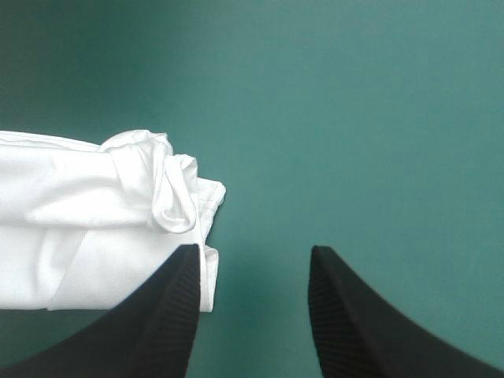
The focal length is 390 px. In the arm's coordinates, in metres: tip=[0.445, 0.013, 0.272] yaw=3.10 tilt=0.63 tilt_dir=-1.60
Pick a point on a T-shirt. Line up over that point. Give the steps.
T-shirt: at (87, 205)
Where the gripper would land: (250, 275)
Gap right in the picture ≈ -0.123 m
Gap up in the picture ≈ 0.049 m
Picture right, in the arm's axes = (cos(yaw), sin(yaw)) = (cos(3.10), sin(3.10)) = (-0.999, 0.042)
Picture up, in the arm's axes = (-sin(yaw), cos(yaw)) = (-0.042, -0.999)
Move = gap right × picture right + gap up × picture up = -0.123 × (-0.999, 0.042) + 0.049 × (-0.042, -0.999) = (0.121, -0.054) m
Goal = tip + move = (0.445, 0.013) + (0.121, -0.054) = (0.566, -0.041) m
Length of the move = √(0.121² + (-0.054)²) = 0.133 m
Lined up before moving (within 0.02 m)? 0.133 ≥ 0.02, so no
